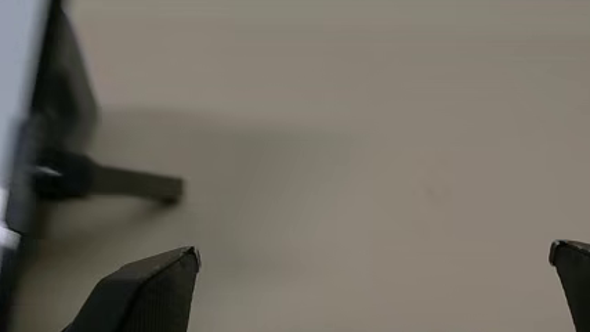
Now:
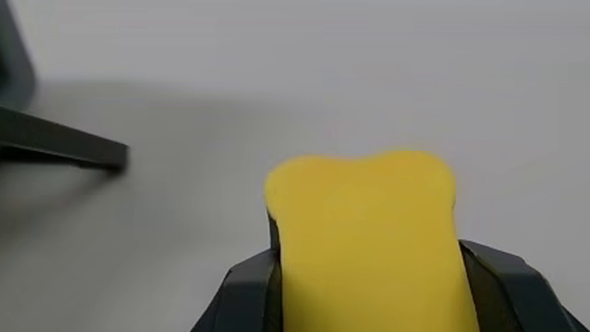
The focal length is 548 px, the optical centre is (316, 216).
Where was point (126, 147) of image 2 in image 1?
[182, 181]
